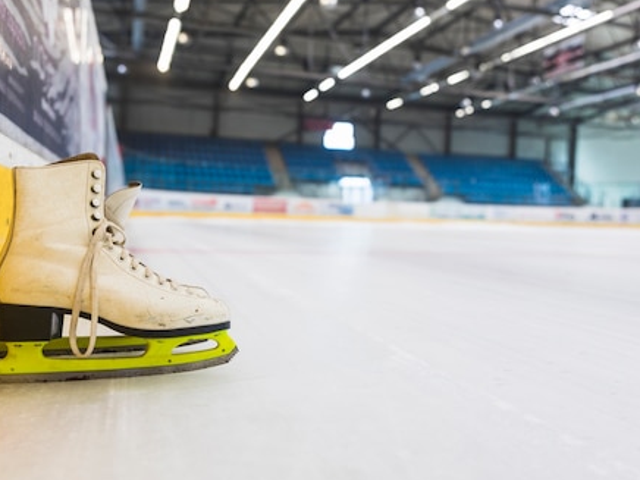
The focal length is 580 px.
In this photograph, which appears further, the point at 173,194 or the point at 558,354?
the point at 173,194

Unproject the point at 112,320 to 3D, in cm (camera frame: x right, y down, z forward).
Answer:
(-37, 15, 105)

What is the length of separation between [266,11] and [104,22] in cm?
483

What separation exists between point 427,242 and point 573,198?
66.5 ft

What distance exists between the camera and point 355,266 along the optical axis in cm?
326

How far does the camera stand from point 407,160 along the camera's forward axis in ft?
80.2

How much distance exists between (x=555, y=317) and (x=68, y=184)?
1431mm

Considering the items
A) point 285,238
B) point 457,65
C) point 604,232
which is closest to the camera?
point 285,238

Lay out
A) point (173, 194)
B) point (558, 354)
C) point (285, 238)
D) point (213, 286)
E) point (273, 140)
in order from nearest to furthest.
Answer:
point (558, 354) → point (213, 286) → point (285, 238) → point (173, 194) → point (273, 140)

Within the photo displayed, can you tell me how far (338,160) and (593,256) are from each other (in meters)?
19.3

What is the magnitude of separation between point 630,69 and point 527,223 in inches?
283

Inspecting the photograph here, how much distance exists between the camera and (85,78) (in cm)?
475

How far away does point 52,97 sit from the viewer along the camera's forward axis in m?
2.81

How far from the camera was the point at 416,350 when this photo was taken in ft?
4.39

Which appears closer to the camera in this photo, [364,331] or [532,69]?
[364,331]

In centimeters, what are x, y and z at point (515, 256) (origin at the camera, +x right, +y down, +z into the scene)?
(152, 12, 447)

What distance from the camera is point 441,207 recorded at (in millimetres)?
17031

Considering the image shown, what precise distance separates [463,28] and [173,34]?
858cm

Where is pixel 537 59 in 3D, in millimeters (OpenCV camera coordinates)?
(7017, -5806, 18614)

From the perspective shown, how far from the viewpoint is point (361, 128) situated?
2487 cm

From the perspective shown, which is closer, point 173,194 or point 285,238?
point 285,238

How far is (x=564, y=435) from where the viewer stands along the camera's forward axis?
83 centimetres

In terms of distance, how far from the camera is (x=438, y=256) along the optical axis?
14.0ft
